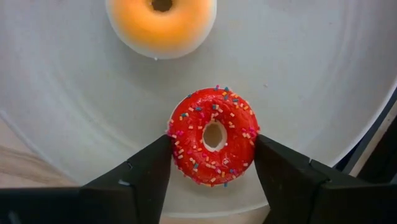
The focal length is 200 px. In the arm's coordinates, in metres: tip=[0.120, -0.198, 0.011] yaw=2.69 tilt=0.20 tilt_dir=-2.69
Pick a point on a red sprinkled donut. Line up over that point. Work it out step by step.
Red sprinkled donut: pixel (213, 138)
Where the gripper would land: (217, 145)
Error right in the image ≈ -0.003 m
Error up in the image ≈ 0.003 m
Image right, in the arm's axes = (cos(yaw), sin(yaw)) = (cos(2.69), sin(2.69)) = (-0.900, 0.436)
Image up, in the arm's axes = (-sin(yaw), cos(yaw)) = (-0.436, -0.900)
Move = error right · image right + error up · image up = -0.003 · (-0.900, 0.436) + 0.003 · (-0.436, -0.900) = (0.001, -0.004) m
Target = tip + move = (0.120, -0.198) + (0.001, -0.004) = (0.121, -0.202) m
Distance to move = √(0.001² + (-0.004)²) = 0.004 m
Lined up before the move (within 0.02 m)? 0.004 < 0.02, so yes
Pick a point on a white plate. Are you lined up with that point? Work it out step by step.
White plate: pixel (323, 81)
Where the gripper would land: (217, 145)
Error right in the image ≈ 0.062 m
Error up in the image ≈ 0.033 m
Image right, in the arm's axes = (cos(yaw), sin(yaw)) = (cos(2.69), sin(2.69)) = (-0.900, 0.436)
Image up, in the arm's axes = (-sin(yaw), cos(yaw)) = (-0.436, -0.900)
Move = error right · image right + error up · image up = 0.062 · (-0.900, 0.436) + 0.033 · (-0.436, -0.900) = (-0.070, -0.003) m
Target = tip + move = (0.120, -0.198) + (-0.070, -0.003) = (0.050, -0.201) m
Distance to move = √((-0.070)² + (-0.003)²) = 0.070 m
Lined up (within 0.02 m)? 0.070 ≥ 0.02, so no
